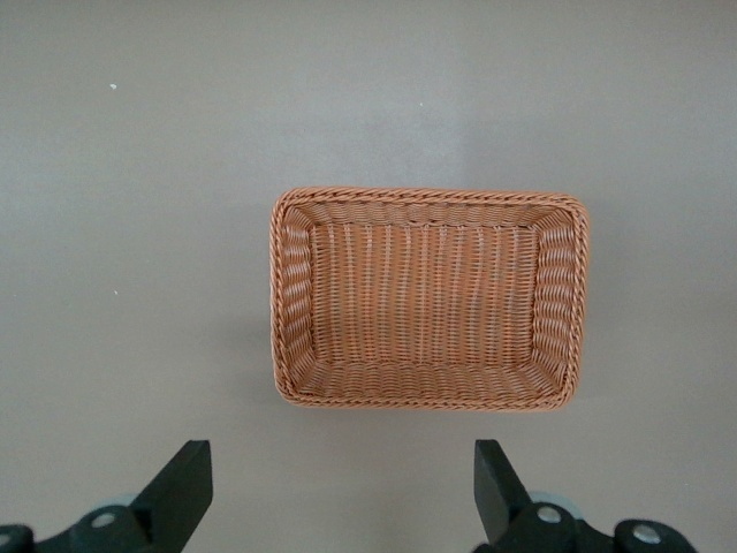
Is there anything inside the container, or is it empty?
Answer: It is empty.
How far from the surface at (635,535) is the brown basket at pixel (426,196)? Roughly is fine. Tell me briefly.
Answer: My estimate is 39 centimetres.
If you measured from the camera, would the brown basket at pixel (426,196) or the surface at (349,482) be closer? Tell me briefly.
Answer: It's the brown basket at pixel (426,196).
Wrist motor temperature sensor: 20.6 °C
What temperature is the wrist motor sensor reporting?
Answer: 20.6 °C
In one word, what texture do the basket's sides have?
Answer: Woven
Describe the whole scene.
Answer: A rectangular brown wicker-style basket with nothing in it sits on a plain grey surface, seen from above. Two black gripper fingers reach in from the bottom left and bottom right corners. A few tiny white specks are scattered on the surface.
